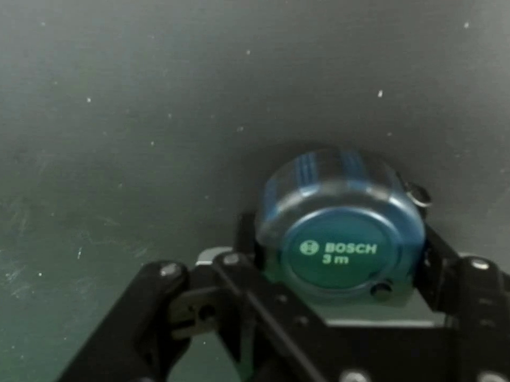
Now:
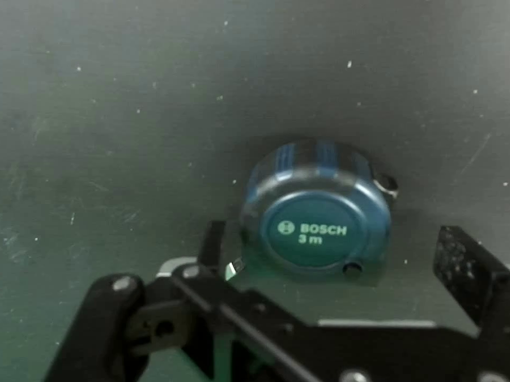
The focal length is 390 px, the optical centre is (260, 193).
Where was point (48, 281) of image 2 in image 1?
[52, 317]
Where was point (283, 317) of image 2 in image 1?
on the gripper
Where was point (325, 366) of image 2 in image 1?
on the gripper
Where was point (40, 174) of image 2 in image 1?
[45, 208]
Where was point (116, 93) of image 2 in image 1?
[128, 125]
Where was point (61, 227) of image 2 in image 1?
[67, 261]
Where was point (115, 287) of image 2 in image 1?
on the gripper
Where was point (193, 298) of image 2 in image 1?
on the gripper
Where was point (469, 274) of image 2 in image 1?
on the gripper
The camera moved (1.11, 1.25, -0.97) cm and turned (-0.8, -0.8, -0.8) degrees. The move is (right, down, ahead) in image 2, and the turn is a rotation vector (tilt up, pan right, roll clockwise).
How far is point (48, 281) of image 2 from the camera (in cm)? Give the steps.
In image 1: (52, 317)
Lens distortion: small
Corrected for the turn = (52, 317) rotated by (0.8, 0.8, 0.8) degrees = (58, 307)
Shift in y = 307 - 281 = 26 px
Pixels from centre = 307 - 193 = 114 px
Depth = (focal length * move down - pixels from centre * move ahead) / shift = (390 * 1.25 - 114 * (-0.97)) / 26 = (487.5 - (-110.58)) / 26 = 598.08 / 26 = 23.0 cm
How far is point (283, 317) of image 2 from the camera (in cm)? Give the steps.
In image 1: it moves with the camera, so can't triangulate
Estimated depth: about 8.9 cm
